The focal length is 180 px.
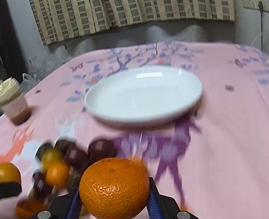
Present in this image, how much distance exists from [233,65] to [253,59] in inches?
4.80

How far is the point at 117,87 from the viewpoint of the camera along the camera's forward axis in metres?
0.462

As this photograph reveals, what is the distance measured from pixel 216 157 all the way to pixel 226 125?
77mm

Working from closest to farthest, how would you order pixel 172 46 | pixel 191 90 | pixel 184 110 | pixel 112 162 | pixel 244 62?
pixel 112 162
pixel 184 110
pixel 191 90
pixel 244 62
pixel 172 46

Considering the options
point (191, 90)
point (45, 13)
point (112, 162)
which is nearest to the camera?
point (112, 162)

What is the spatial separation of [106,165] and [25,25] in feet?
5.721

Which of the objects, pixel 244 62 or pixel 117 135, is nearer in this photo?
pixel 117 135

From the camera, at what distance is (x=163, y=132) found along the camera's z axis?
11.68 inches

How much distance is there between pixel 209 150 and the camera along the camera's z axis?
24.4 centimetres

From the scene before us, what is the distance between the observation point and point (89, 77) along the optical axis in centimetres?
57.9

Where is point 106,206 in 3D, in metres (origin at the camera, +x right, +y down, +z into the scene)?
(-0.015, 0.055, 0.089)

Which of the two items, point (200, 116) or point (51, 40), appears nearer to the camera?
point (200, 116)

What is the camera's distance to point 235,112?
305mm

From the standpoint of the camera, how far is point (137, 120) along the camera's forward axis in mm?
281

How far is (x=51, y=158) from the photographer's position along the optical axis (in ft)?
0.808

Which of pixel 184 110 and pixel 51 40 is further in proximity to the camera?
pixel 51 40

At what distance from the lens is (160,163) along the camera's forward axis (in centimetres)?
24.4

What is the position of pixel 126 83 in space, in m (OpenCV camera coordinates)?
(-0.020, -0.068, 0.467)

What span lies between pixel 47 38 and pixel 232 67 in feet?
4.410

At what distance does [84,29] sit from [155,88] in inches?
34.92

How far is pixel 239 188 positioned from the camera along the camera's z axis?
0.180 meters

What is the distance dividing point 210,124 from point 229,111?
0.059m

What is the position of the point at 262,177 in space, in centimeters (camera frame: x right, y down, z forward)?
(17.8, 8.2, 18.1)
